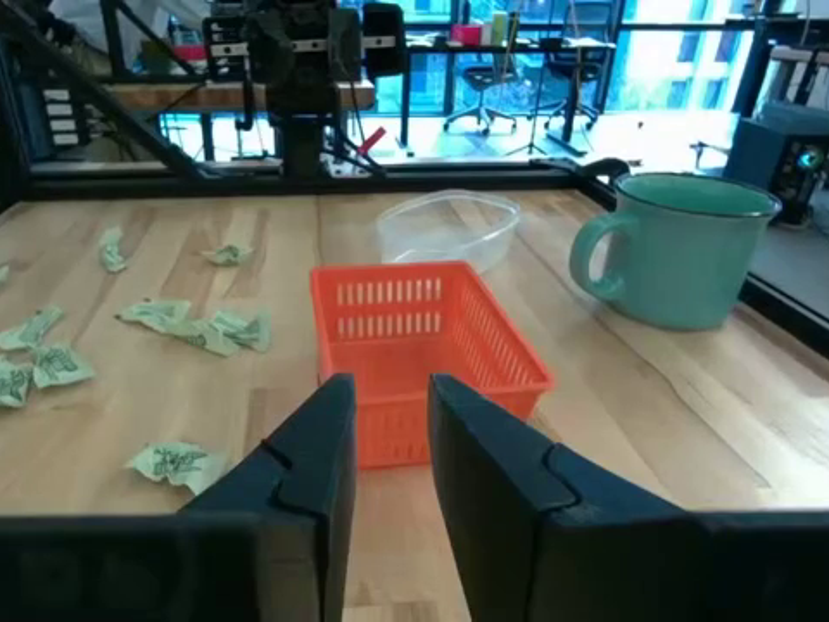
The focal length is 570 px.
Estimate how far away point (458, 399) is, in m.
0.092
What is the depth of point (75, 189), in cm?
71.0
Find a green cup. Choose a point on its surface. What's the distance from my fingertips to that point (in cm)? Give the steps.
Where the fingertips would meet: pixel (405, 403), depth ≈ 10.9 cm
Green cup: pixel (686, 223), depth ≈ 38.5 cm
Ahead = object depth − fingertip depth = 38.5 − 10.9 = 27.6 cm
Right of the fingertips ≈ 22.1 cm
Down from the fingertips ≈ -7.6 cm
Straight-line distance = √(ahead² + right² + down²) = √(27.6² + 22.1² + (-7.6)²) = 36.2 cm
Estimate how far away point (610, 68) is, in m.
4.348
